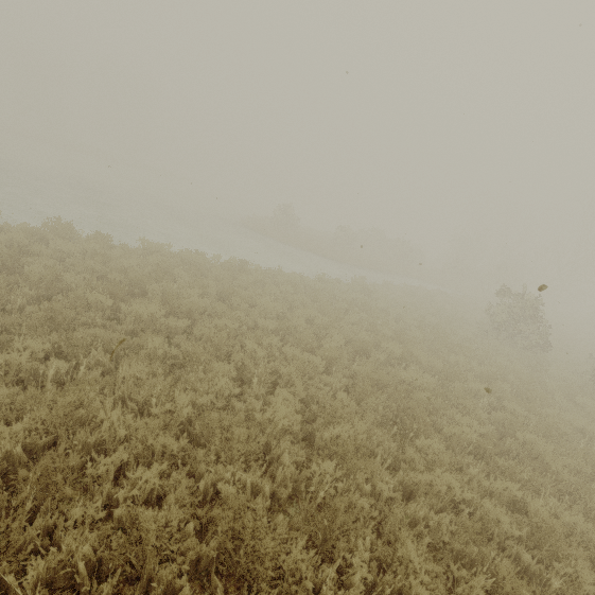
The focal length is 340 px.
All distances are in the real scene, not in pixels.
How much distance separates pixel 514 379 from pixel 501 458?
16.5 feet

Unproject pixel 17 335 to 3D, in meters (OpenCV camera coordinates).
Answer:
(-4.70, 0.63, 5.93)

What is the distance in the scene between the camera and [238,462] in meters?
4.58

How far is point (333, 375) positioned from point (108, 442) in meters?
4.77

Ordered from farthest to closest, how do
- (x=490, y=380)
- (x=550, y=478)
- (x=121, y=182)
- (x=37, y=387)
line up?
1. (x=121, y=182)
2. (x=490, y=380)
3. (x=550, y=478)
4. (x=37, y=387)

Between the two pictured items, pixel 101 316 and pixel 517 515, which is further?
pixel 101 316

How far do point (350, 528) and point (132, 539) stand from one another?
2.35 m

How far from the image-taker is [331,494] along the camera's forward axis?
15.1 feet

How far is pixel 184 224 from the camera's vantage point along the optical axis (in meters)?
22.4

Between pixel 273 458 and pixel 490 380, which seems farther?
pixel 490 380

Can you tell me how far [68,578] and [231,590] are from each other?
4.86 ft

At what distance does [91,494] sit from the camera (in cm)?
391

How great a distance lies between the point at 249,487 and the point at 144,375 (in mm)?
2435

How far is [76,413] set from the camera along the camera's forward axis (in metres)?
4.55

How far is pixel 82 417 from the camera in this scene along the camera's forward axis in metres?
4.62

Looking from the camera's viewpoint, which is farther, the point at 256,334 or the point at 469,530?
the point at 256,334

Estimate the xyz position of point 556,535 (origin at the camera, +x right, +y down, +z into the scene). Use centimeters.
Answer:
(360, 329, 472)

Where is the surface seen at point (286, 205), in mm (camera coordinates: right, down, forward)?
(-965, -8846, 32135)

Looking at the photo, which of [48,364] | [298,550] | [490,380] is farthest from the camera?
[490,380]

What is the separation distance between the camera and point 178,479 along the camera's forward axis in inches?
170

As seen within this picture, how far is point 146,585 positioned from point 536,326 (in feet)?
53.0
